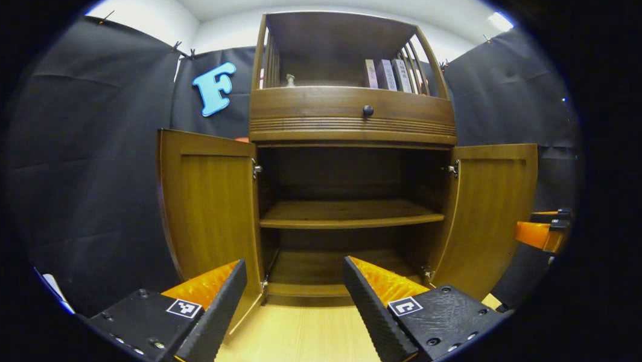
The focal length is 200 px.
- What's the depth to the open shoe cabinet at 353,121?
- The depth is 40.7 centimeters.
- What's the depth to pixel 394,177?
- The depth is 78.6 centimeters.
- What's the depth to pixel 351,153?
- The depth is 76.9 centimeters.
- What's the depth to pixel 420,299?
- The depth is 7.1 centimeters.
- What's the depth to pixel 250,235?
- The depth is 39.0 centimeters.
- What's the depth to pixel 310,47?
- The depth is 59.6 centimeters.
